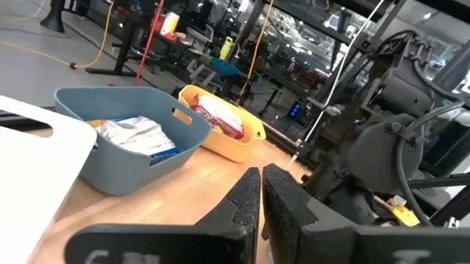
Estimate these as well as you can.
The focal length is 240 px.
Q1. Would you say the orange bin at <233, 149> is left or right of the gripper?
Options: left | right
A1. left

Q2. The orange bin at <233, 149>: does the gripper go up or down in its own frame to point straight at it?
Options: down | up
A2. down

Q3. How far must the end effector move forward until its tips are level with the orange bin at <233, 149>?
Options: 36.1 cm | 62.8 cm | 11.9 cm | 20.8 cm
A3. 36.1 cm

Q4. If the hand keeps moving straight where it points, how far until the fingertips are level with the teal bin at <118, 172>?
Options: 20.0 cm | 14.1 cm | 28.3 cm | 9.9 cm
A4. 14.1 cm

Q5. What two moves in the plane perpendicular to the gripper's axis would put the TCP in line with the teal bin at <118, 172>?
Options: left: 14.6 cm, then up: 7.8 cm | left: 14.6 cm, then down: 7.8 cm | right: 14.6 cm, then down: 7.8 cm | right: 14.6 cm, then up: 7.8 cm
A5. left: 14.6 cm, then down: 7.8 cm

